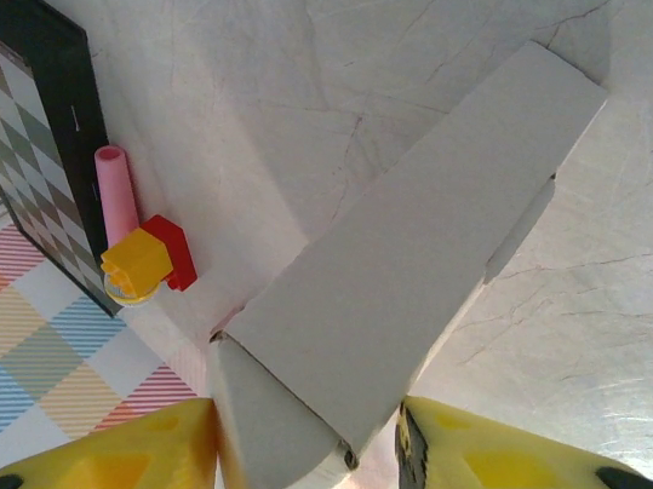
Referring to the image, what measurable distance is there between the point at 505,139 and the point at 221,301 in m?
0.341

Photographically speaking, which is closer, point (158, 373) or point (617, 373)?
point (617, 373)

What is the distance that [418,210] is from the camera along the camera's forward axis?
0.105 meters

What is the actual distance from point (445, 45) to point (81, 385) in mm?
753

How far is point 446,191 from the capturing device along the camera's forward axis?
4.26 inches

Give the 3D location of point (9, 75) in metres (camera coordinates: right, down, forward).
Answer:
(-0.207, -0.110, 0.296)

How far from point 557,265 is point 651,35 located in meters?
0.087

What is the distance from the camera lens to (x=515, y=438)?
0.074 m

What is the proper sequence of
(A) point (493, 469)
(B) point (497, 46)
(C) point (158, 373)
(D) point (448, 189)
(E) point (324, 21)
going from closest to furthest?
(A) point (493, 469) → (D) point (448, 189) → (B) point (497, 46) → (E) point (324, 21) → (C) point (158, 373)

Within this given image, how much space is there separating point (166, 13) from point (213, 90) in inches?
1.68

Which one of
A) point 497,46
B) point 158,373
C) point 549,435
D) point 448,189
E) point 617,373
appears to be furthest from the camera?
point 158,373

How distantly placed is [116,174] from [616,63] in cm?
32.4

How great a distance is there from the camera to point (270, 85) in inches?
8.65

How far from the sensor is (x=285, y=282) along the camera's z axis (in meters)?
0.091

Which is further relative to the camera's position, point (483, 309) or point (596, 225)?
point (483, 309)

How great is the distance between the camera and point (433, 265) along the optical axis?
0.098 m

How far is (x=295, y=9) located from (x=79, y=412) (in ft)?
2.360

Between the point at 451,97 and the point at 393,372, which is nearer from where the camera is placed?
the point at 393,372

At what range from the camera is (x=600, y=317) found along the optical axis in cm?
19.1

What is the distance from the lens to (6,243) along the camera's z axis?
755 millimetres

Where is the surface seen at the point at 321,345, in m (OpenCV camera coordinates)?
(-0.001, 0.018, 0.086)

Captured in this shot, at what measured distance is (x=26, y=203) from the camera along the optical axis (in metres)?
0.475

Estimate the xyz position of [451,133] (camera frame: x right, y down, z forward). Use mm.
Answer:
(30, -27, 118)
